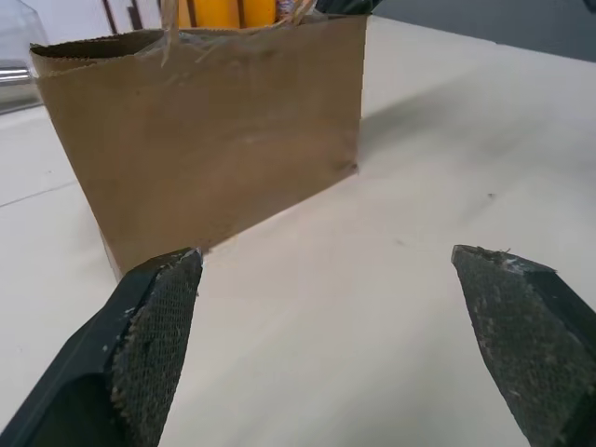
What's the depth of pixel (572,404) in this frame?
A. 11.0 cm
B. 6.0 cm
B
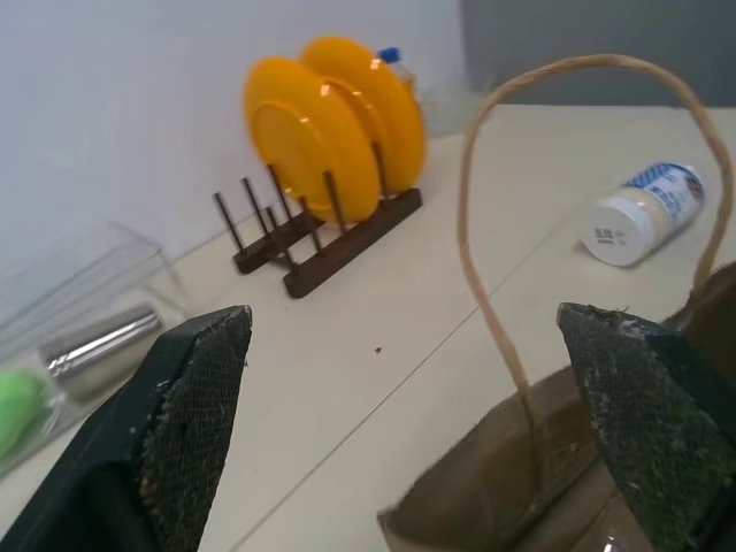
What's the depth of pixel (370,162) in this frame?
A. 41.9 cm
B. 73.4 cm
A
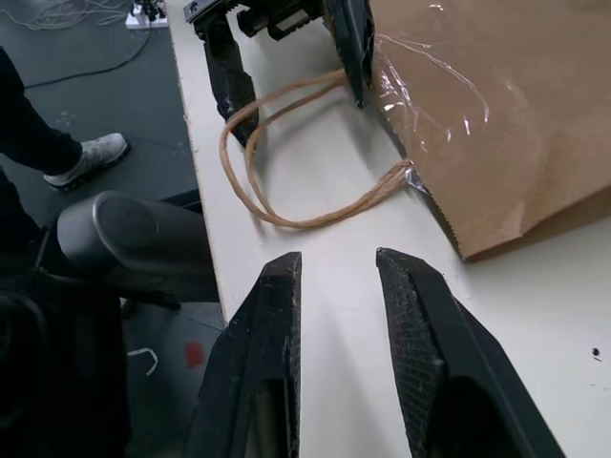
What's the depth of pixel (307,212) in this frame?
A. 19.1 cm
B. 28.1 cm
A
